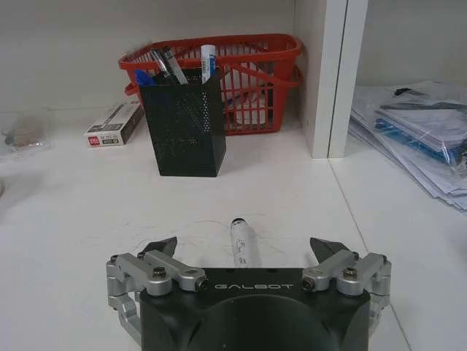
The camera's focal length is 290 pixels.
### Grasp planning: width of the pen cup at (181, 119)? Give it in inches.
3.6 in or so.

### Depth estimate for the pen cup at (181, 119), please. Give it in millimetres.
Its depth is about 302 mm.

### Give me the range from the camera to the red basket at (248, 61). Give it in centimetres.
Close to 35.1 cm.

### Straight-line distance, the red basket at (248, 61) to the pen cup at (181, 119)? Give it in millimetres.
Approximately 121 mm.

